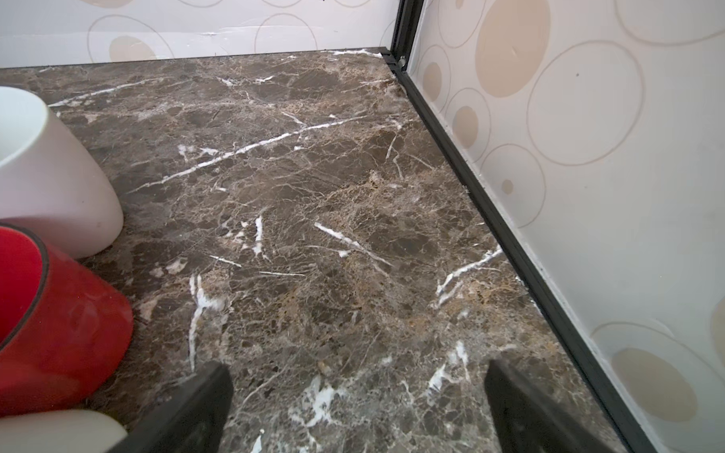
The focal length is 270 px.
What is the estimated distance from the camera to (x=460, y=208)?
0.979ft

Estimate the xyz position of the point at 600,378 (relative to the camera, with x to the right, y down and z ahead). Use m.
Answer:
(0.227, 0.136, 0.259)

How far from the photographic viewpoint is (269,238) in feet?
0.825

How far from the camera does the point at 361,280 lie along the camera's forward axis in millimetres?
241

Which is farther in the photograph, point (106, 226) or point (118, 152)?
point (118, 152)

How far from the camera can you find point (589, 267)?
27.9 centimetres

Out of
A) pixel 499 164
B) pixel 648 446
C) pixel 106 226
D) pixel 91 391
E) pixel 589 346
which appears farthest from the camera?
pixel 499 164

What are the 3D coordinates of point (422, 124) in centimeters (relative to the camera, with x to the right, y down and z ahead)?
(8.2, -12.9, 36.4)

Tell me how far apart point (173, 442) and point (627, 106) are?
344mm

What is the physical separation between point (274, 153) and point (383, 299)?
0.646 ft

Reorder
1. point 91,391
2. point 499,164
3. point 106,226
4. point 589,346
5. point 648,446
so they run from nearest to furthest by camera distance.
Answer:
1. point 91,391
2. point 106,226
3. point 648,446
4. point 589,346
5. point 499,164

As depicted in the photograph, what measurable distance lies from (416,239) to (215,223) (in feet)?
0.645

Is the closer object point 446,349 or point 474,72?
point 446,349

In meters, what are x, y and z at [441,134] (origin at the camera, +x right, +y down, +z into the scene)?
(0.116, -0.125, 0.392)

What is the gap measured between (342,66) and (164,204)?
0.309m

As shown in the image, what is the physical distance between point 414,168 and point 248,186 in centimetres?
18.9

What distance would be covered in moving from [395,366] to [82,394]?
0.687ft

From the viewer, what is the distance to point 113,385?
0.182 meters

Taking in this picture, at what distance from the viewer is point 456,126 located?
1.396 ft

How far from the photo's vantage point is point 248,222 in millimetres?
257

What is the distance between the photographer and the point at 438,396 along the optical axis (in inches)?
8.01

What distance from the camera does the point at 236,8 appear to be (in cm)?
38.8
